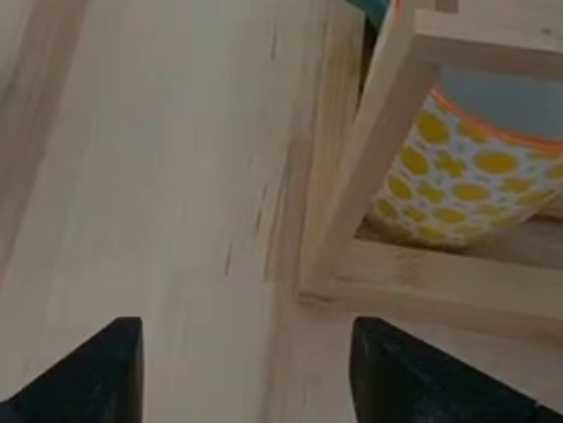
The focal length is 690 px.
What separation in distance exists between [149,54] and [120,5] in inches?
1.38

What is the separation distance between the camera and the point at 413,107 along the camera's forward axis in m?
0.162

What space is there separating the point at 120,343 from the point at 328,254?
165 millimetres

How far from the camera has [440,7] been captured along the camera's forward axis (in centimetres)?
14.2

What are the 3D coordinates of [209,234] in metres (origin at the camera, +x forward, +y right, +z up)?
(0.299, -0.032, -0.010)

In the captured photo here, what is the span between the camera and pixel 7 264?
0.282 meters

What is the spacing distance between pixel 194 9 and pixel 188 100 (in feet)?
0.184

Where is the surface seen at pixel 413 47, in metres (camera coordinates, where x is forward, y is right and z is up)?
(0.143, 0.026, 0.033)

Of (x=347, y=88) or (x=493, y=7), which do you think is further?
(x=347, y=88)

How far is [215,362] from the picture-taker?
0.900ft

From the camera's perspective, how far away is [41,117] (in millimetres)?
314

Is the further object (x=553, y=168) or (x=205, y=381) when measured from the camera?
(x=205, y=381)

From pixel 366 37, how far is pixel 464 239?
11.8cm

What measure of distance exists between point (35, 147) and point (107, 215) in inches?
1.94

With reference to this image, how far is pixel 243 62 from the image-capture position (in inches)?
13.43

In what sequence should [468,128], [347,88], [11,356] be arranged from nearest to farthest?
[468,128], [11,356], [347,88]

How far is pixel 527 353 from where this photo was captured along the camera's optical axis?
29.2 centimetres

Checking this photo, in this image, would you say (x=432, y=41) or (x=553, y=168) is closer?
(x=432, y=41)

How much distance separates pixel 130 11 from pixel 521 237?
8.49 inches

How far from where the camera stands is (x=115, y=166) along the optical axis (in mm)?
308

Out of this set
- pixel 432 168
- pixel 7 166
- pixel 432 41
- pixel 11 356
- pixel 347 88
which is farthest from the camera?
pixel 347 88

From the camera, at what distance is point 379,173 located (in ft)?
0.628

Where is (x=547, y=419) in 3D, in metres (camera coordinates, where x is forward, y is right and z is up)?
(0.075, 0.028, -0.022)
